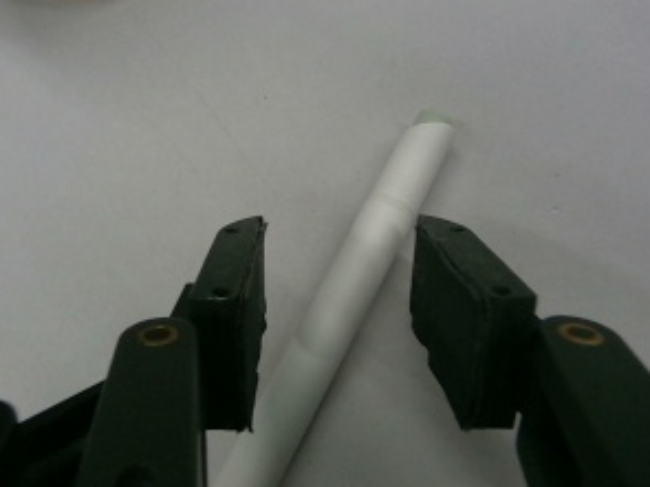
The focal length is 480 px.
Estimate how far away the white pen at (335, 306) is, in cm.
12.0
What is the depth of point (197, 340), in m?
0.069
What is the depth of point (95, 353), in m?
0.126
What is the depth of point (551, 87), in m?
0.133
